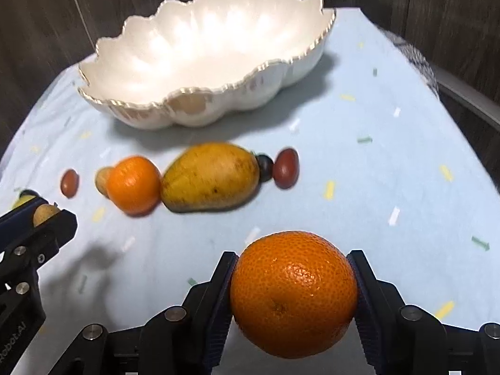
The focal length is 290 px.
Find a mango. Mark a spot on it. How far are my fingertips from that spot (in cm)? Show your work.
Where the fingertips would meet: pixel (294, 261), depth ≈ 12.9 cm
Mango: pixel (212, 175), depth ≈ 18.6 cm
Ahead = object depth - fingertip depth = 18.6 - 12.9 = 5.7 cm
Right of the fingertips ≈ -5.3 cm
Down from the fingertips ≈ -4.0 cm
Straight-line distance = √(ahead² + right² + down²) = √(5.7² + (-5.3)² + (-4.0)²) = 8.8 cm
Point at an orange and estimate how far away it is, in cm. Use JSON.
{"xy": [294, 290], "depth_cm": 8.4}
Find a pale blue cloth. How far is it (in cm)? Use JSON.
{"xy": [123, 269], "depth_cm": 17.8}
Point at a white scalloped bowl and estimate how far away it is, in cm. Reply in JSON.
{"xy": [199, 60], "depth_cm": 33.9}
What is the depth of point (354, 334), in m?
0.146
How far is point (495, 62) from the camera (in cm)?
30.4
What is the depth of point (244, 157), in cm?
19.5
